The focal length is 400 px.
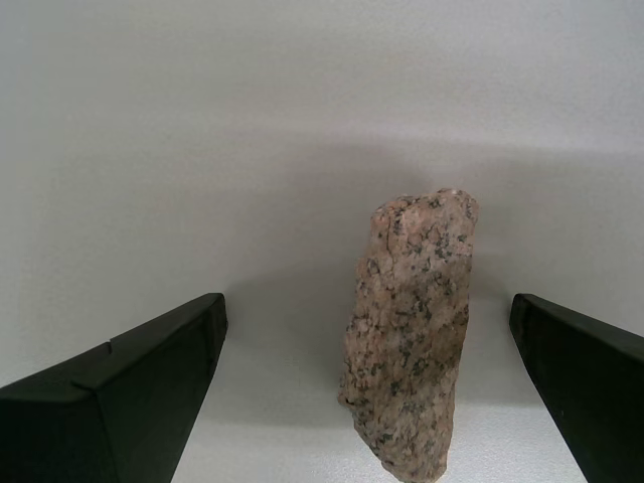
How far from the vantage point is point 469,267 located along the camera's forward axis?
0.278 ft

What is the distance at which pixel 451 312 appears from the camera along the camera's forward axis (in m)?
0.084

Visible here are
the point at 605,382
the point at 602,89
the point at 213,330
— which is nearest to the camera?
the point at 605,382

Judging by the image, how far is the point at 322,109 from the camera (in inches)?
4.68

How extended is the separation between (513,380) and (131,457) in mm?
99

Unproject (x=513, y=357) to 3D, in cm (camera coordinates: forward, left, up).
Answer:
(11.3, -5.3, -3.3)

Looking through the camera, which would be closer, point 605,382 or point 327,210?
point 605,382

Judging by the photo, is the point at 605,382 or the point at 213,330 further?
the point at 213,330

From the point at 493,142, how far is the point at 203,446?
0.123 metres

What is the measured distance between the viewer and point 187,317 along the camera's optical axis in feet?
0.284

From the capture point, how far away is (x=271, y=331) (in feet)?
0.373

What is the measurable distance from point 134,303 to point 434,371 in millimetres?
87

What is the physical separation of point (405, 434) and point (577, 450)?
0.119ft

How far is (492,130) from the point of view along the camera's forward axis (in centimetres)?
11.7

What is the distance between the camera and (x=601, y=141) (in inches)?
4.54

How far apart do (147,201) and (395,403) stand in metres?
0.091

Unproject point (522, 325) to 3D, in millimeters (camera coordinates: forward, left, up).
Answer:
(100, -50, -21)

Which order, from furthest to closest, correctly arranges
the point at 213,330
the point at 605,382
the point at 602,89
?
the point at 602,89
the point at 213,330
the point at 605,382

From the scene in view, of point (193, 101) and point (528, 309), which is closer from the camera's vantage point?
point (528, 309)

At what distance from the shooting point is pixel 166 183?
0.387ft

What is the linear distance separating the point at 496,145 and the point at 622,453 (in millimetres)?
82

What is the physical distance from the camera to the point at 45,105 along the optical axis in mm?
121

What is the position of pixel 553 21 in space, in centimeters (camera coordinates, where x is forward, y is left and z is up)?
(11.9, -6.9, 6.9)
